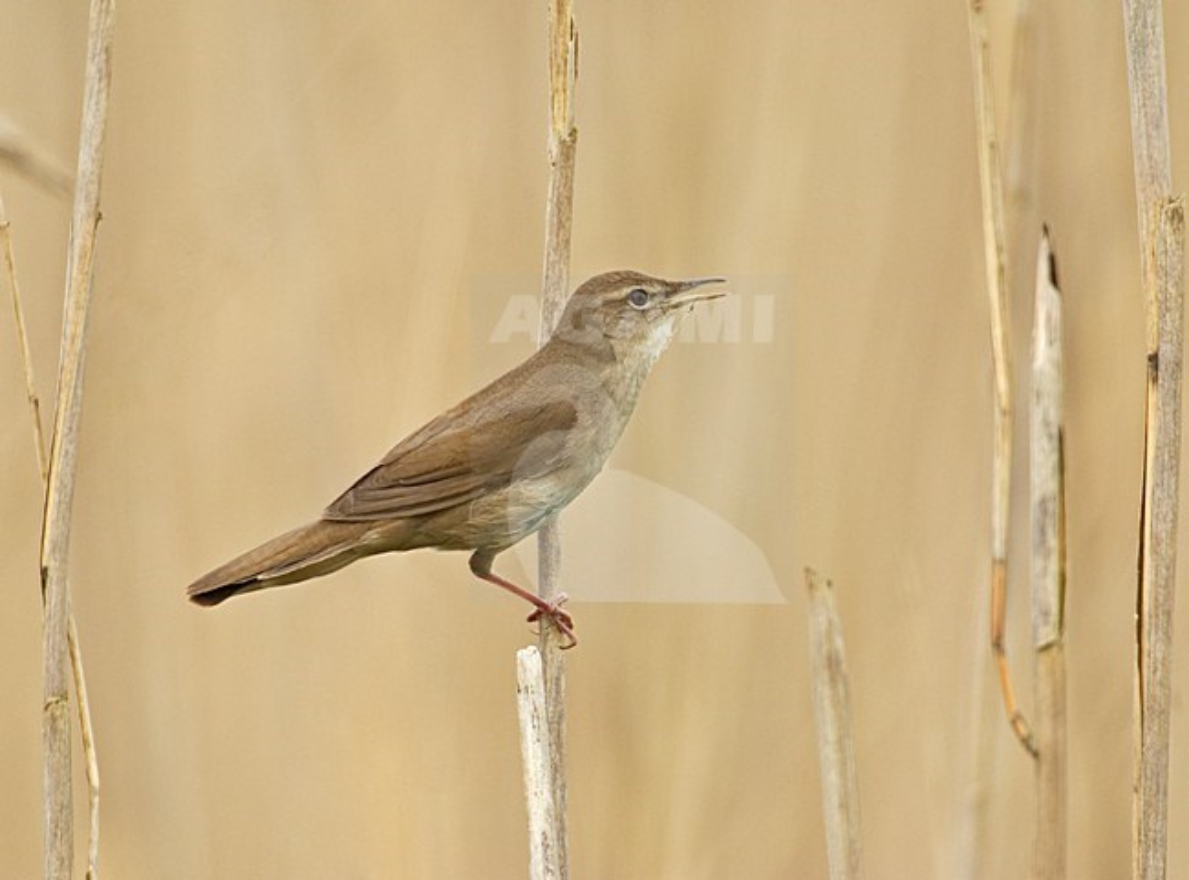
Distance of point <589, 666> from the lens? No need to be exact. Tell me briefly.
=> 27 inches, roughly.
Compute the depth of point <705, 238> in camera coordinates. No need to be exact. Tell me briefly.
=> Maybe 26 inches.
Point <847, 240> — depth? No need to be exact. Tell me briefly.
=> Somewhere near 28 inches.
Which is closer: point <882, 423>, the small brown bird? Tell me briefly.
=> The small brown bird is closer to the camera.
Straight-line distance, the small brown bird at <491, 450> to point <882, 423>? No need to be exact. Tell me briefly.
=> About 9 inches, straight-line.
